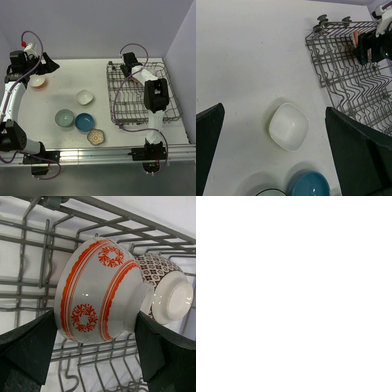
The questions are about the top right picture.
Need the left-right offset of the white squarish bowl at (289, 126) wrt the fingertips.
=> 2.6 cm right, roughly.
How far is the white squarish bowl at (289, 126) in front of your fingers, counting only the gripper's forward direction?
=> Approximately 13.6 cm.
